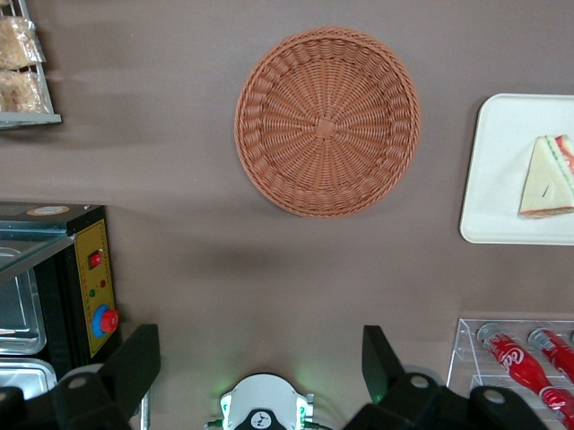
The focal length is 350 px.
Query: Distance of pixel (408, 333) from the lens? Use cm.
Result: 71.9 cm.
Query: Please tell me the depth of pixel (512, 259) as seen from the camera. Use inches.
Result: 26.4 in.
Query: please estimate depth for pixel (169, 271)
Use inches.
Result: 26.9 in.
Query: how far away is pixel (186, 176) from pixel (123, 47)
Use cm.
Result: 23.0 cm.
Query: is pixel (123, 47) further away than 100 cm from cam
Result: Nope.
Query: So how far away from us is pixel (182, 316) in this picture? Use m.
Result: 0.712 m.
